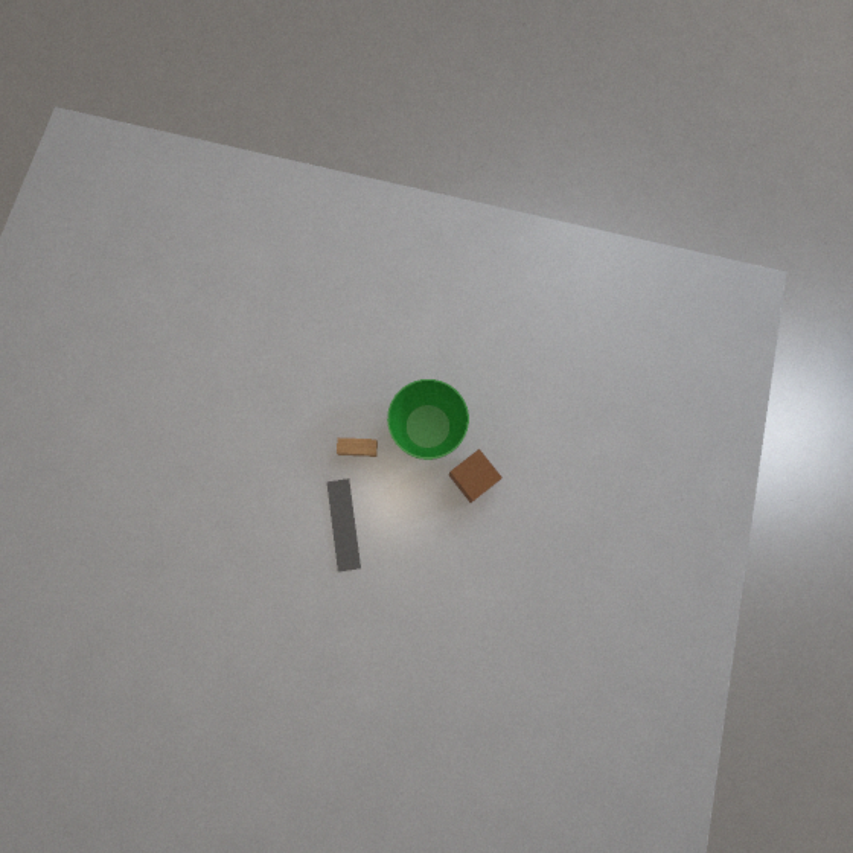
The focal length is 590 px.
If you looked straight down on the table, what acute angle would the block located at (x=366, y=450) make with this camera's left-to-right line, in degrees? 3
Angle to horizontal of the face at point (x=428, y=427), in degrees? 0
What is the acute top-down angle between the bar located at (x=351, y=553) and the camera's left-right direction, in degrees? 81
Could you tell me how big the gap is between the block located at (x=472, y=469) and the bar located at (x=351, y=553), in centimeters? 13.3
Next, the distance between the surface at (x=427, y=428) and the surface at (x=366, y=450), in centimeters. 8.8
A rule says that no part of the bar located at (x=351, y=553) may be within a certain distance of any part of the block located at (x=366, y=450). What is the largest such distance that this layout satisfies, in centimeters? 3.1
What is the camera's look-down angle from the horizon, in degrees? 79
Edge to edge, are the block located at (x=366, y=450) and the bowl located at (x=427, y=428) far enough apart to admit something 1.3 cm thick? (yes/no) yes
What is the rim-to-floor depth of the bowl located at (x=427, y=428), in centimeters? 5.2
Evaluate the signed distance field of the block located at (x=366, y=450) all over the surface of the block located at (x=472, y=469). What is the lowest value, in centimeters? 10.0
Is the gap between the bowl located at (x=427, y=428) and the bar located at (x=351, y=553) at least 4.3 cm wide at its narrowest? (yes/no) yes
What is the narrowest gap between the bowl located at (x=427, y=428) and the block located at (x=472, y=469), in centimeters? 1.8
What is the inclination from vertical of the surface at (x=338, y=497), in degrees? 90
